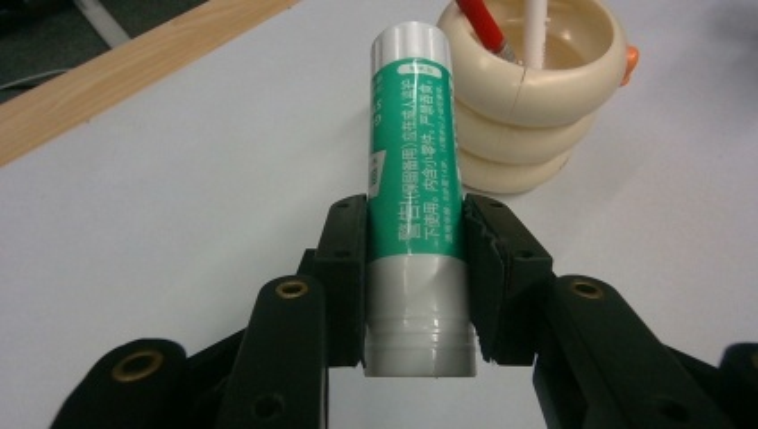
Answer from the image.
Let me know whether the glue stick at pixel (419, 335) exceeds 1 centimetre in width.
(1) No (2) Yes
(2)
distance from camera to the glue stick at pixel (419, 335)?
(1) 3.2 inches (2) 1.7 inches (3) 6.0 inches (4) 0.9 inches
(1)
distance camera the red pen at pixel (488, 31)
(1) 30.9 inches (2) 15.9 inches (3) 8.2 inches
(3)
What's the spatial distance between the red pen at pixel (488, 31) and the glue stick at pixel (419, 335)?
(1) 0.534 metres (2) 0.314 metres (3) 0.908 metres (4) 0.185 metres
(4)
